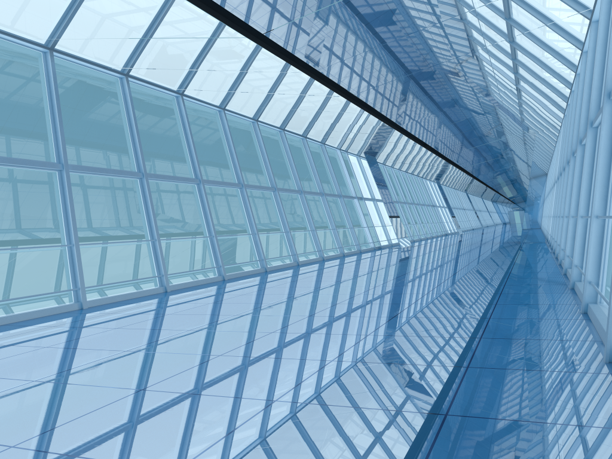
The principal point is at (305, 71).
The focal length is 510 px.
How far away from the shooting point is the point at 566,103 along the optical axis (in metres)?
16.6

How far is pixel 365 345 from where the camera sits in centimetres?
432

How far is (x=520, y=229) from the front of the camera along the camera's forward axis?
43.0m

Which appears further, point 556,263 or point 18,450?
point 556,263

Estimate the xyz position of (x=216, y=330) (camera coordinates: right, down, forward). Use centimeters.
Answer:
(-96, 276, 540)

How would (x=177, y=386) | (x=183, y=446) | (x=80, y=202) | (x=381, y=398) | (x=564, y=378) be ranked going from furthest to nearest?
(x=80, y=202) > (x=177, y=386) > (x=564, y=378) > (x=381, y=398) > (x=183, y=446)

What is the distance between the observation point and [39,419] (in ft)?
9.65

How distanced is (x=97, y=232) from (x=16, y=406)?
4736 cm

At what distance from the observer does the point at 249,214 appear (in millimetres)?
13631

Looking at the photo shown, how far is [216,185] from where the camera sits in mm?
12890

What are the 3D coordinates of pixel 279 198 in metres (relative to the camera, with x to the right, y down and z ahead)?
(-0.82, 3.89, 15.53)

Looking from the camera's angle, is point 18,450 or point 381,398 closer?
point 18,450

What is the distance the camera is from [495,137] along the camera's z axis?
19.4 m

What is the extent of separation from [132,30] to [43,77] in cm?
5169

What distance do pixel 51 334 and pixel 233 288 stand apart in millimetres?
4183

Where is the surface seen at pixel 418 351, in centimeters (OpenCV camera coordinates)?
(89, 222, 402)

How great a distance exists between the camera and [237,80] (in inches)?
404

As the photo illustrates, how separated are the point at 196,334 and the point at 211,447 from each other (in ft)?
9.83

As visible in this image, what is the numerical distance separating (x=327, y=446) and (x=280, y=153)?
37.9 m

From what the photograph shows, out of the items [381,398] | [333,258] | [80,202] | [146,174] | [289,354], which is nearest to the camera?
[381,398]

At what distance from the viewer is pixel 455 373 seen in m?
3.38

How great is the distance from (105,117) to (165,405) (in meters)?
50.1

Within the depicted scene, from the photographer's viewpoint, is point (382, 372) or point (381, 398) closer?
point (381, 398)
